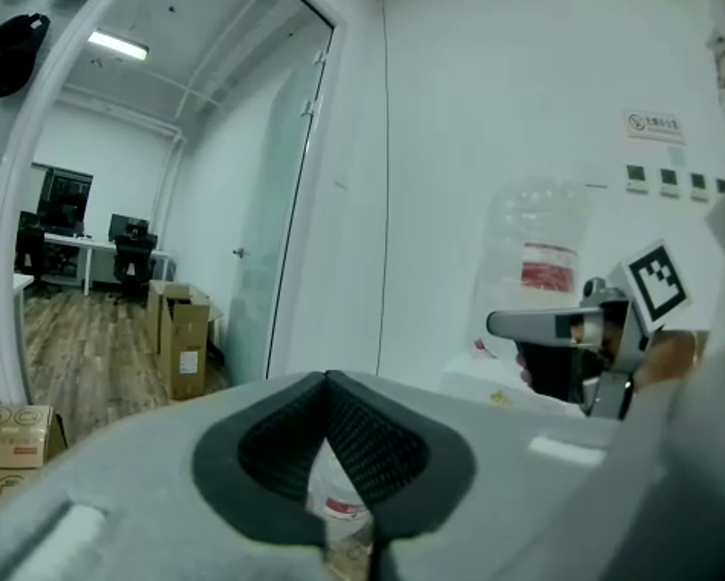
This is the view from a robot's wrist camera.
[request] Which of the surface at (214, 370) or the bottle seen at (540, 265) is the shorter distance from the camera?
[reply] Pretty sure it's the bottle seen at (540, 265).
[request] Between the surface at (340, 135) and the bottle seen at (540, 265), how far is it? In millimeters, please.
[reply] roughly 970 mm
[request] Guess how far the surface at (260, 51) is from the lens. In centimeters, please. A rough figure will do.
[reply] 172 cm.
